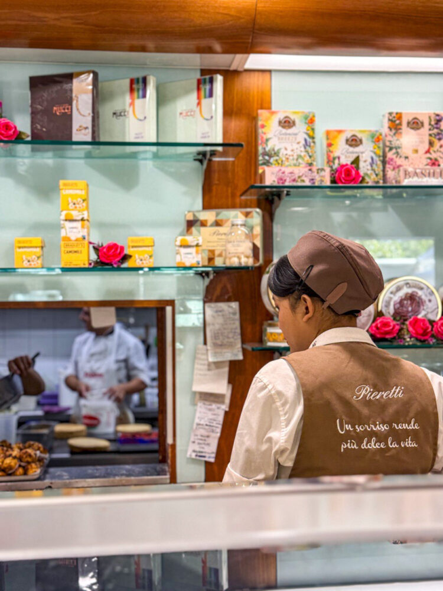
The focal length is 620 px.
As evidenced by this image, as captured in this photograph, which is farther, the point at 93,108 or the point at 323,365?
the point at 93,108

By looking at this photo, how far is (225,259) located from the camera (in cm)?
258

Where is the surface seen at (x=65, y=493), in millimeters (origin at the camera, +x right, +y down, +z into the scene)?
(-160, 203, 643)

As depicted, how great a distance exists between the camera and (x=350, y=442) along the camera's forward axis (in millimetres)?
1430

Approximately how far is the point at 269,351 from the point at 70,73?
1423 millimetres

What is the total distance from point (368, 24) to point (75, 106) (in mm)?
1175

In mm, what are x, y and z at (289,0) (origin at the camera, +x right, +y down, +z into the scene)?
(232, -1009, 2139)

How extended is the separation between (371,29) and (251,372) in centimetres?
146

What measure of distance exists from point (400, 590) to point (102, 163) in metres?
2.34

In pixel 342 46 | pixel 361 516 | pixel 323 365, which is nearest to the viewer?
pixel 361 516

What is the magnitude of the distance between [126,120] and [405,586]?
224 centimetres

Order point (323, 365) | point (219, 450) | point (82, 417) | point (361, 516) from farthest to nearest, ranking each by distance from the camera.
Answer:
point (82, 417) > point (219, 450) > point (323, 365) > point (361, 516)

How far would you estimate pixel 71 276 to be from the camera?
2.71m

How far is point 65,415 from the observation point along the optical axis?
16.7 ft

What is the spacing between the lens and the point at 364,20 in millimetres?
2197

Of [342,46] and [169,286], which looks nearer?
[342,46]

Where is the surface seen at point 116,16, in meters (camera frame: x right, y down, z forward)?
(-0.36, -0.97, 2.16)

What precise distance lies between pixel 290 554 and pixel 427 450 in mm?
893

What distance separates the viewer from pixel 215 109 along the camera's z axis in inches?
102

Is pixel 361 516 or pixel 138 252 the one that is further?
pixel 138 252

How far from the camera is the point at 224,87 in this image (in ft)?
9.16

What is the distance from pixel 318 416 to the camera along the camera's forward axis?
1.41 metres

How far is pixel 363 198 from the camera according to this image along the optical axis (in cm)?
289
